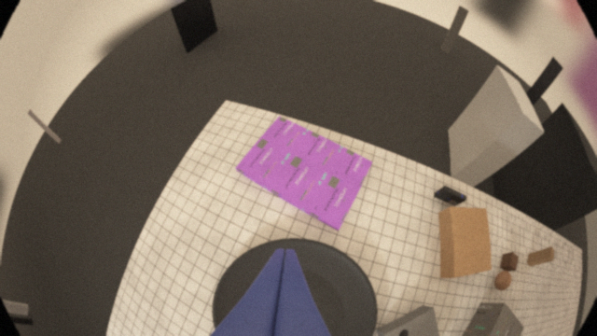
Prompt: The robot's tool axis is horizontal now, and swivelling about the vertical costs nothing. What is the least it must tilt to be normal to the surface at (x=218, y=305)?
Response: Approx. 63°

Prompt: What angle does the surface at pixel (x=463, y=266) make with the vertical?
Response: Approx. 90°

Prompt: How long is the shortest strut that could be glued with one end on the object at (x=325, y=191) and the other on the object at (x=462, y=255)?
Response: Approx. 16cm

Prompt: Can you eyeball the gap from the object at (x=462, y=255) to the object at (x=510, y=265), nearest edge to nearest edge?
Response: Approx. 9cm

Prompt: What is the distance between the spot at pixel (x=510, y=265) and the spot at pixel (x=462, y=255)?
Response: Approx. 18cm

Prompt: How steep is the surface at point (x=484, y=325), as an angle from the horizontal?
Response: Approx. 90°

